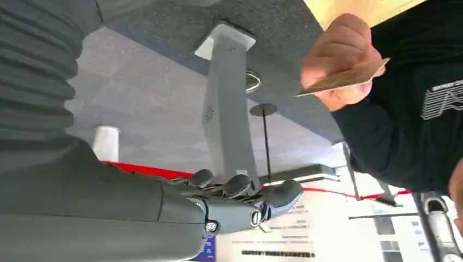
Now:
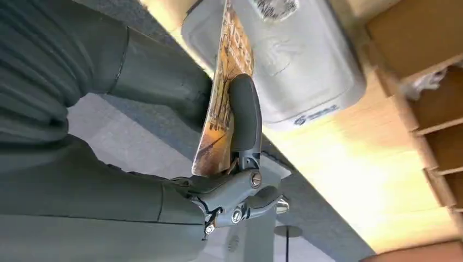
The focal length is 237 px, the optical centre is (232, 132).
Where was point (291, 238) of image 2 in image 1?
[267, 116]
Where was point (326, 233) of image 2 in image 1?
[298, 104]
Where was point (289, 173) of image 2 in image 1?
[253, 41]
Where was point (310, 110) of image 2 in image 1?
out of view
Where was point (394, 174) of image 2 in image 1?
out of view
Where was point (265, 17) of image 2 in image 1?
out of view
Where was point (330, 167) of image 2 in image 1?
out of view
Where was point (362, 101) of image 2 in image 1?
out of view
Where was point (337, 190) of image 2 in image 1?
out of view
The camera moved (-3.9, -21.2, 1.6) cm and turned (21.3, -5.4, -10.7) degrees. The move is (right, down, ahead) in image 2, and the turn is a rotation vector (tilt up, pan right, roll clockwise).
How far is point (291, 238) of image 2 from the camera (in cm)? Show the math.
Same point in image 1: (267, 116)
Lens distortion: small
With the camera's turn undone = (267, 116) rotated by (-21.3, 5.4, 10.7) degrees = (287, 216)
Shift in y = 216 − 238 = -22 px
Pixels from centre = 216 − 132 = 84 px
Depth = (focal length × move down − pixels from centre × move ahead) / shift = (237 × (-21.2) − 84 × 1.6) / (-22) = (-5024.4 − 134.4) / (-22) = -5158.8 / (-22) = 234.5 cm
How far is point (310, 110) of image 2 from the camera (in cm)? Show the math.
Same point in image 1: out of view, so can't triangulate
Estimated depth ≈ 19.1 cm
